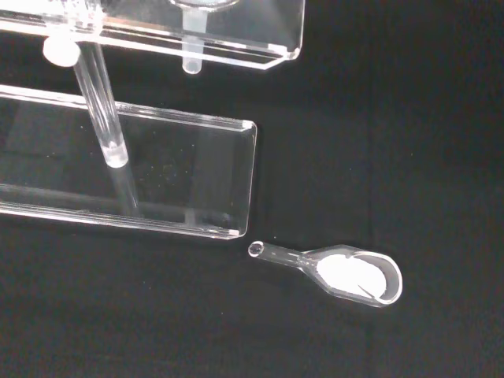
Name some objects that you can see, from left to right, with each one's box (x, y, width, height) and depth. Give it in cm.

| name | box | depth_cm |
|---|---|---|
| clear acrylic rack | [0, 0, 305, 239] | 35.5 |
| clear glass test tube | [74, 43, 54, 125] | 25.0 |
| clear glass scoop | [249, 241, 153, 66] | 33.9 |
| white powder | [317, 254, 70, 44] | 33.8 |

